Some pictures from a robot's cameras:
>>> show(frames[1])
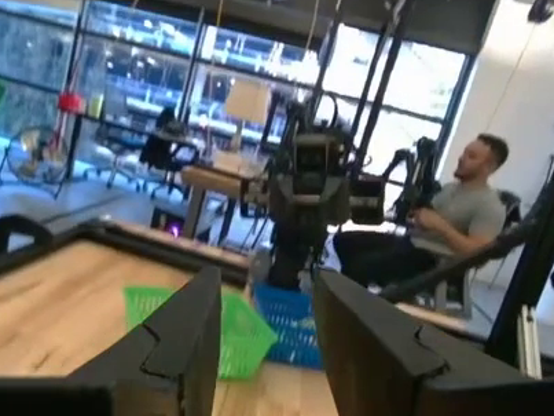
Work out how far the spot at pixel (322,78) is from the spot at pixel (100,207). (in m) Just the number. 2.45
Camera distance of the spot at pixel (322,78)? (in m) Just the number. 4.43
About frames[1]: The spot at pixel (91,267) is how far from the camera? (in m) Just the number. 0.65
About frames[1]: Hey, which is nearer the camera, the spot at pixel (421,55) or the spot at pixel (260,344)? spot at pixel (260,344)
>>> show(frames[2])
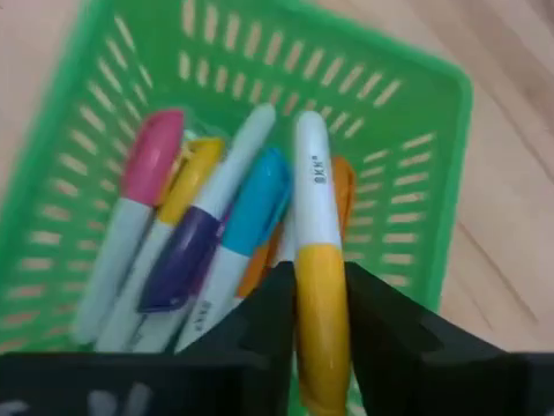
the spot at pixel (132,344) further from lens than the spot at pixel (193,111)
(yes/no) No
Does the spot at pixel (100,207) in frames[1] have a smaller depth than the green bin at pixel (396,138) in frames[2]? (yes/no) No
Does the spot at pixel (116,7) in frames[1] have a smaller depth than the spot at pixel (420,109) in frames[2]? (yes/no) No
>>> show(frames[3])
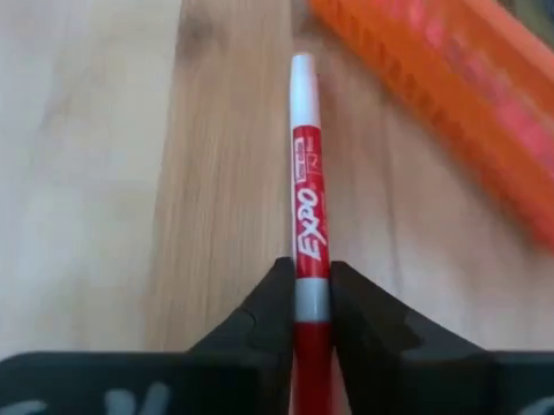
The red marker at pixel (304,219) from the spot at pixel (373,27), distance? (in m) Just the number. 0.06
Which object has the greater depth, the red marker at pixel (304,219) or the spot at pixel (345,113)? spot at pixel (345,113)
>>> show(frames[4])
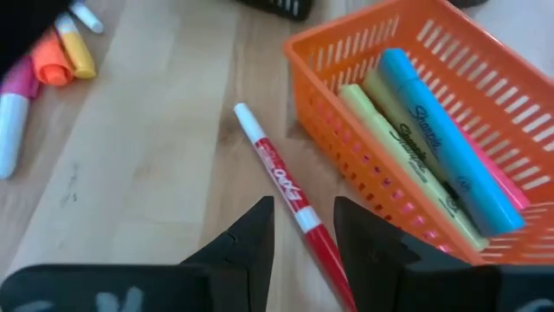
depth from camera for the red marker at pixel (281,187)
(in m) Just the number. 0.16
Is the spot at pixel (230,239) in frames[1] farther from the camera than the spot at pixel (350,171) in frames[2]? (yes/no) Yes
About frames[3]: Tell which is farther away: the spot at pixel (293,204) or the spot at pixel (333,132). spot at pixel (333,132)
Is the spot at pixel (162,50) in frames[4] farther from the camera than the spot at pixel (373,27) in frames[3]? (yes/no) Yes
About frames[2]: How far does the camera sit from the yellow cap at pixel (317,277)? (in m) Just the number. 0.09
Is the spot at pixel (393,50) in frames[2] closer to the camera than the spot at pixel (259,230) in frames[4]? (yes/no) No
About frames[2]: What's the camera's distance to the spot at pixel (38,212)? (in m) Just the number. 0.09
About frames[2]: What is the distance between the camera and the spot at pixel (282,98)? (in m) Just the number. 0.14
